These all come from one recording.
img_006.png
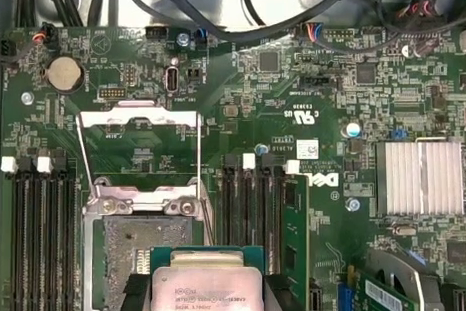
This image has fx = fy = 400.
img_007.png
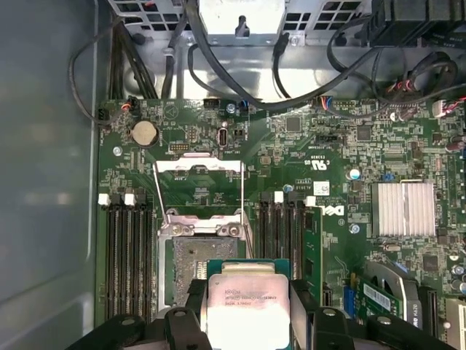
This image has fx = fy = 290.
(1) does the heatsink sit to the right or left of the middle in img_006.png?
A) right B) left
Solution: A)
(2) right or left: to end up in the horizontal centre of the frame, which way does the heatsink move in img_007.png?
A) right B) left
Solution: B)
